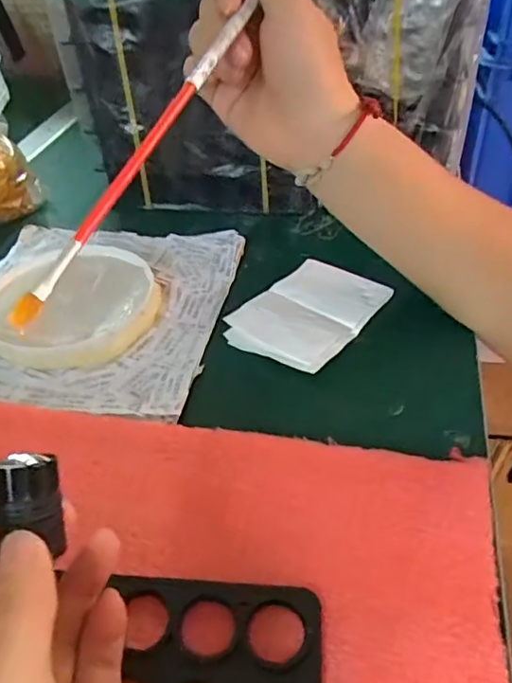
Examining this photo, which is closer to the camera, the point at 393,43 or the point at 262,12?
the point at 262,12

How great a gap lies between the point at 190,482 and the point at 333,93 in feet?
0.70

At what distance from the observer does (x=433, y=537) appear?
245 millimetres

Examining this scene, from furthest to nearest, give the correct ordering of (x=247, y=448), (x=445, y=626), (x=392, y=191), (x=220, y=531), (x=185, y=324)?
1. (x=185, y=324)
2. (x=392, y=191)
3. (x=247, y=448)
4. (x=220, y=531)
5. (x=445, y=626)

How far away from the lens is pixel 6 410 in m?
0.31

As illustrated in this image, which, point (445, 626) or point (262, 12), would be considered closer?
point (445, 626)

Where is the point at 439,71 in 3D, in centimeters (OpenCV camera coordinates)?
(12.3, -18.2, 38.9)

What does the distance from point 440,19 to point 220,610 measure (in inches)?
14.64

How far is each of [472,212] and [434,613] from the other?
0.760 ft

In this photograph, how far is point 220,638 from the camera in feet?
0.71

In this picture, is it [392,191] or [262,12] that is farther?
[392,191]

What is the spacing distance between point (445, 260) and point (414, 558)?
0.619 feet

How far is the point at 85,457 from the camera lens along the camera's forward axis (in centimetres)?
28.3

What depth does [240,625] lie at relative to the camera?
219 mm

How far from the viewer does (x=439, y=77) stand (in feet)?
1.29

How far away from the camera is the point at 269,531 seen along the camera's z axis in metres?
0.25

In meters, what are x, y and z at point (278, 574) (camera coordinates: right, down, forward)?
(0.010, 0.099, 0.235)

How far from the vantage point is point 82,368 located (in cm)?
34.7

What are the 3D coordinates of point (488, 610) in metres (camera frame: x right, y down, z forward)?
(0.092, 0.106, 0.221)

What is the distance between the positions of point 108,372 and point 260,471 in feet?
0.42

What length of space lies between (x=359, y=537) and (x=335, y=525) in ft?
0.04

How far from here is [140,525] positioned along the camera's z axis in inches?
9.82

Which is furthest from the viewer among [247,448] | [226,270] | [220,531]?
[226,270]
